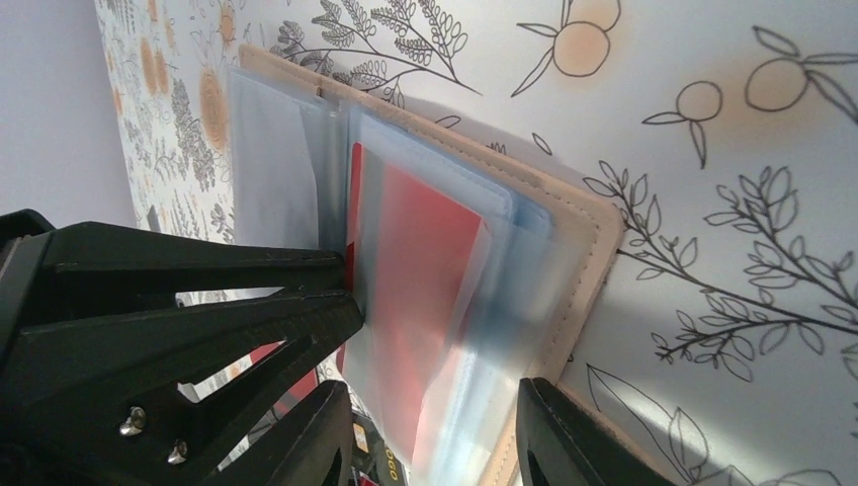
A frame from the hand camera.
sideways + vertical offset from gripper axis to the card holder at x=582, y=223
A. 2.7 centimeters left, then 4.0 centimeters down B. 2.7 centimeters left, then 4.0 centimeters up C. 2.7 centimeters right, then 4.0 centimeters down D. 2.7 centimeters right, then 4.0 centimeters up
D. 2.7 centimeters right, then 4.0 centimeters up
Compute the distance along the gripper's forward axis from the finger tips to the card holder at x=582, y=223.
0.5 centimeters
